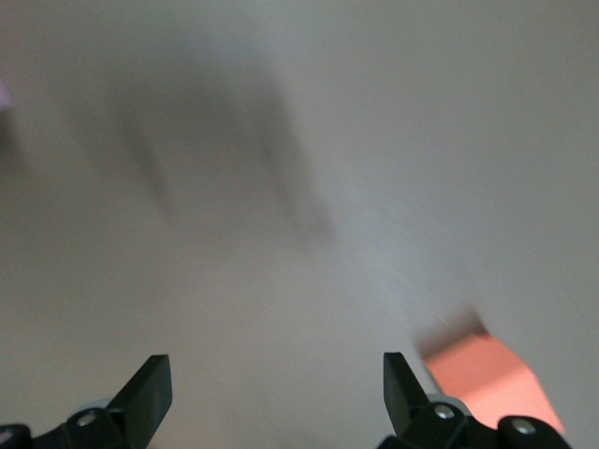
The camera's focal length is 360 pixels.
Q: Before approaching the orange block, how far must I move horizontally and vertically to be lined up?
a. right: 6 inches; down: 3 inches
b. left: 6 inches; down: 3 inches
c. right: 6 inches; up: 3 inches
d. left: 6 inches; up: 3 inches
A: a
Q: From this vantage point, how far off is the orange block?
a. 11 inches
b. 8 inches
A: a
